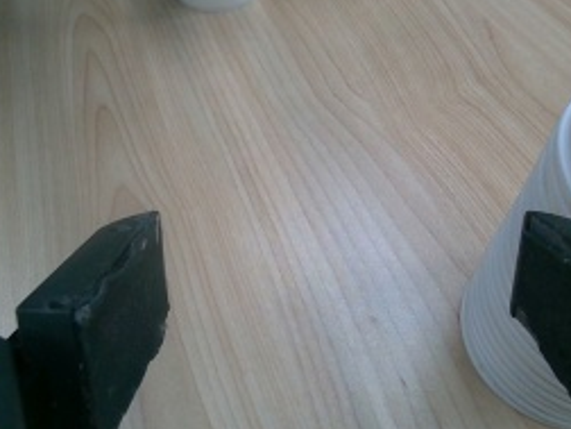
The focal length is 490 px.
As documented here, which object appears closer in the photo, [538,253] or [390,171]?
[538,253]

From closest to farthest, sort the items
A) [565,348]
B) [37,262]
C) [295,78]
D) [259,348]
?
1. [565,348]
2. [259,348]
3. [37,262]
4. [295,78]

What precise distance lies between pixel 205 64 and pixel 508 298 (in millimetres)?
210

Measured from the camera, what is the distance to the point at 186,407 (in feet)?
0.579

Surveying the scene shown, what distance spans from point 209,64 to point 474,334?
200mm

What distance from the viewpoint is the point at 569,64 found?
0.866 ft

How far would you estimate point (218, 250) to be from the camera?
212mm

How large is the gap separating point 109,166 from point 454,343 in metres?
0.175

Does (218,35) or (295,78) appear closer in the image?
(295,78)

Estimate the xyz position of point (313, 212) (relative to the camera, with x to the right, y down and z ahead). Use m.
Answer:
(0.013, -0.001, 0.220)

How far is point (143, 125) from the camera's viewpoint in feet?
0.840

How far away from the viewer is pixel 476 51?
0.274 metres

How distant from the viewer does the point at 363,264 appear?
20.4 centimetres

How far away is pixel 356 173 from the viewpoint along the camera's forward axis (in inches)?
9.08

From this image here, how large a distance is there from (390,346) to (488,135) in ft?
0.395

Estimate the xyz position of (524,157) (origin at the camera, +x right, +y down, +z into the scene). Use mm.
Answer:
(114, -27, 230)

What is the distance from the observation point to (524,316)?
92 mm

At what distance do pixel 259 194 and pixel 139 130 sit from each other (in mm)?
76

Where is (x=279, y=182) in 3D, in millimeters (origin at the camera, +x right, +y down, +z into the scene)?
(-2, -15, 230)

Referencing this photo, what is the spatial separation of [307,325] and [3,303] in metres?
0.125

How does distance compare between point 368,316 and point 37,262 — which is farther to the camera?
point 37,262

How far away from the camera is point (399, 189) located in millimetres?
224

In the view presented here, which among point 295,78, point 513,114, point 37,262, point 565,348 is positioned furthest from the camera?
point 295,78
